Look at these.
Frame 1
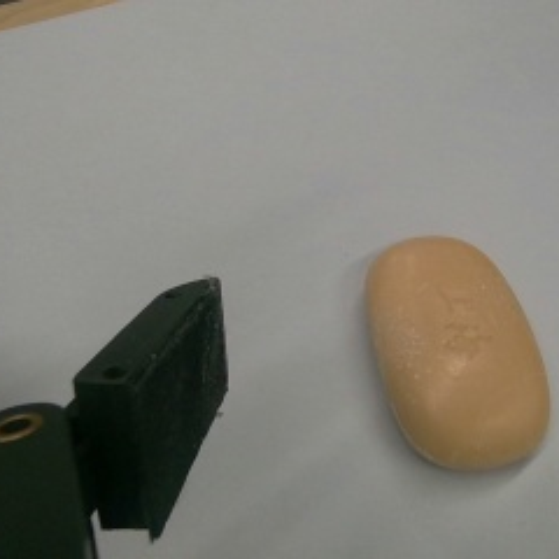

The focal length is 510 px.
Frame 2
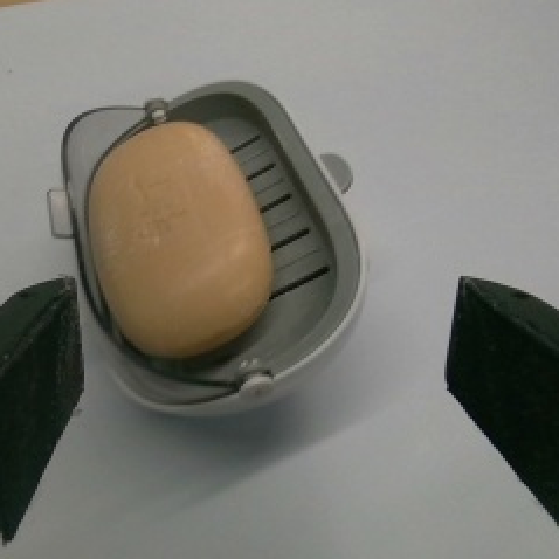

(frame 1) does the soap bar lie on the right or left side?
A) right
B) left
A
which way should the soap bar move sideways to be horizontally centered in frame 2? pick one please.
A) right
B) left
A
